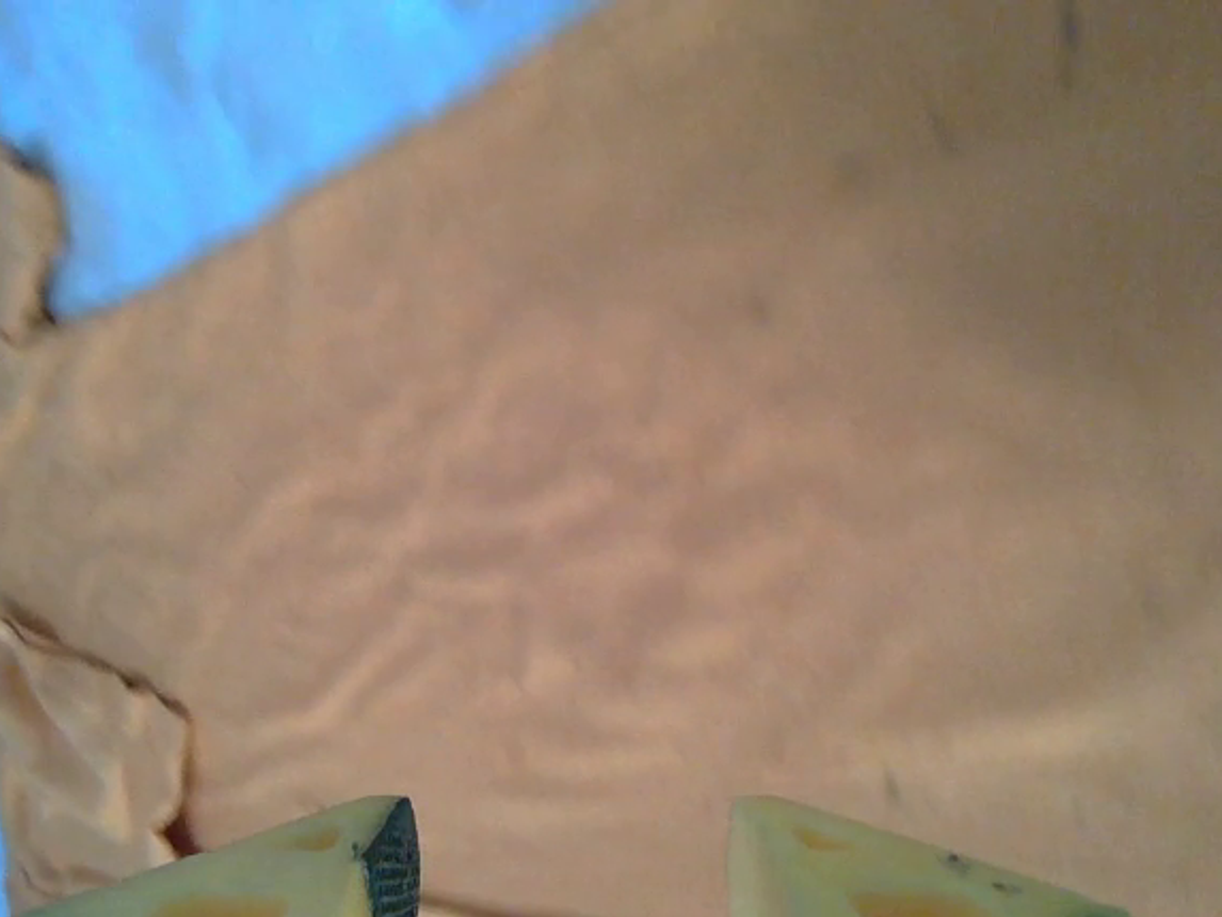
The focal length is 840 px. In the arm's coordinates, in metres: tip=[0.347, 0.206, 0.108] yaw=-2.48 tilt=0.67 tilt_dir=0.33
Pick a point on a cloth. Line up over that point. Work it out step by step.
Cloth: at (696, 429)
Where the gripper would land: (856, 598)
Offset right in the image: about -0.037 m
Offset up in the image: about 0.032 m
Image right, in the arm's axes = (cos(yaw), sin(yaw)) = (cos(-2.48), sin(-2.48)) = (-0.789, -0.614)
Image up, in the arm's axes = (-sin(yaw), cos(yaw)) = (0.614, -0.789)
Move = offset right * image right + offset up * image up = -0.037 * (-0.789, -0.614) + 0.032 * (0.614, -0.789) = (0.049, -0.003) m
New position = tip + move = (0.347, 0.206) + (0.049, -0.003) = (0.396, 0.203) m
Distance to move = sqrt(0.049^2 + (-0.003)^2) = 0.049 m
Already lined up (within 0.02 m)? 0.049 >= 0.02, so no
